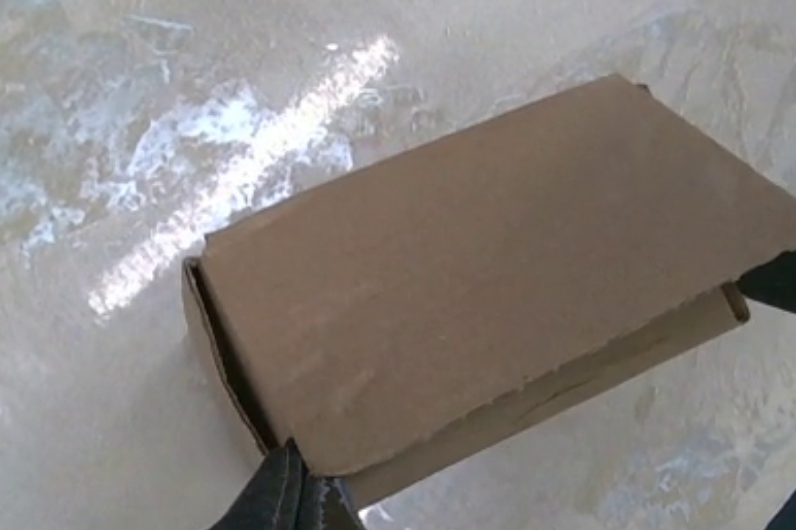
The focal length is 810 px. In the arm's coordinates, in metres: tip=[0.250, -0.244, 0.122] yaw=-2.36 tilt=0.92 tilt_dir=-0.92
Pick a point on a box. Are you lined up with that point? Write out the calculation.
Box: pixel (429, 302)
Where the gripper would land if lowered vertically: (256, 436)
Offset right in the picture ≈ 0.023 m
Offset up in the picture ≈ 0.032 m
Picture right, in the arm's axes = (cos(yaw), sin(yaw)) = (cos(-2.36), sin(-2.36)) = (-0.710, -0.704)
Picture up, in the arm's axes = (-sin(yaw), cos(yaw)) = (0.704, -0.710)
Move = offset right × picture right + offset up × picture up = 0.023 × (-0.710, -0.704) + 0.032 × (0.704, -0.710) = (0.006, -0.039) m
Goal = tip + move = (0.250, -0.244) + (0.006, -0.039) = (0.256, -0.283) m
Length of the move = √(0.006² + (-0.039)²) = 0.039 m
Lined up (within 0.02 m)? 0.039 ≥ 0.02, so no
